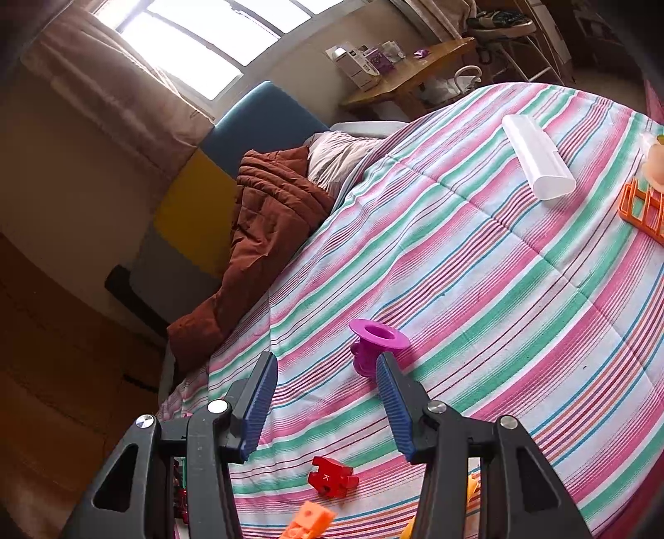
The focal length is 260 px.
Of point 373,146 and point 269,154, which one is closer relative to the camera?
point 373,146

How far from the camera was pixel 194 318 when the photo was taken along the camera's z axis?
0.483 metres

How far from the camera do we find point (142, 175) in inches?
34.49

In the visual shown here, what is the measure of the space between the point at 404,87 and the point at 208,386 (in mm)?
959

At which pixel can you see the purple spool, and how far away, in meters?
[374,344], 0.204 meters

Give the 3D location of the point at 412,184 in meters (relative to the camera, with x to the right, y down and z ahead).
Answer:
(0.125, -0.152, 0.333)

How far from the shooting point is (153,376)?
1.243 metres

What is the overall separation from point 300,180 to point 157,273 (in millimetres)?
860

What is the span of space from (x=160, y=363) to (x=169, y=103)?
4.844 feet

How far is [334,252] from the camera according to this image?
38.0cm

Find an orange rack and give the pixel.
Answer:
[643, 211]

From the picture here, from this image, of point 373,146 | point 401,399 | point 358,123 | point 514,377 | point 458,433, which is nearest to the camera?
point 458,433

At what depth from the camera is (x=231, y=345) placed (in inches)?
18.14

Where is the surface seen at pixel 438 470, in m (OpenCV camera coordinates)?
(0.029, 0.047, 0.050)

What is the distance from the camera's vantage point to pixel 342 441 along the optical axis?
0.210m

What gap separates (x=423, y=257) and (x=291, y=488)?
28.8 centimetres

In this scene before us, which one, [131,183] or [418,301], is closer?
[418,301]

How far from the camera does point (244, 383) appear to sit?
0.091 meters

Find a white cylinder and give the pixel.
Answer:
(537, 157)

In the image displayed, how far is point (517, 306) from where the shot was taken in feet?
0.527
